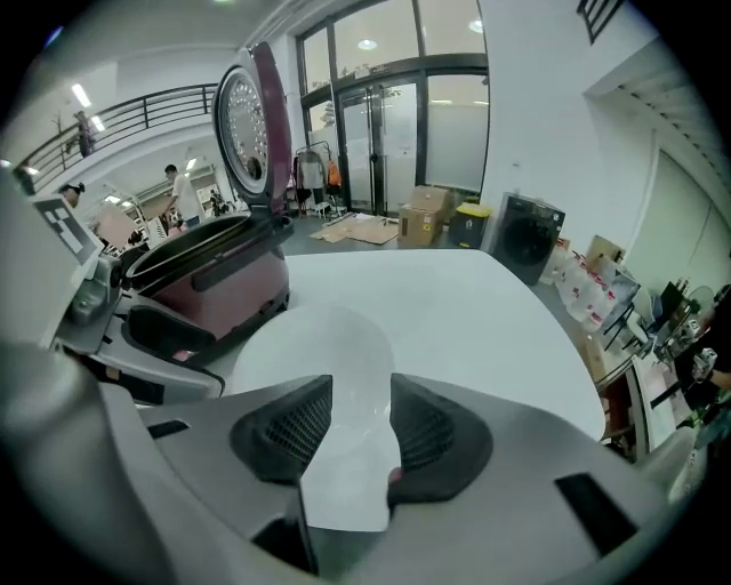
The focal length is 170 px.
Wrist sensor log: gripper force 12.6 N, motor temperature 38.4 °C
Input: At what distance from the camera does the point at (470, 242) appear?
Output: 2.02 m
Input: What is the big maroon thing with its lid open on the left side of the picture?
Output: It is a rice cooker.
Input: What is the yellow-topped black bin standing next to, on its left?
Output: Cardboard boxes
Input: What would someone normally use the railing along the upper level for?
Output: It keeps people from falling off the raised level.
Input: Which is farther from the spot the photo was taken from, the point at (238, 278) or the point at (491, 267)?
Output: the point at (491, 267)
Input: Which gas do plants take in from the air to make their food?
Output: Carbon dioxide
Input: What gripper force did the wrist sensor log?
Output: 12.6 N
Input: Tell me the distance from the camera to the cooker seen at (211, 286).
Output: 0.17 m
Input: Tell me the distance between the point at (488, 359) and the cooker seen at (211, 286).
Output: 0.41 m
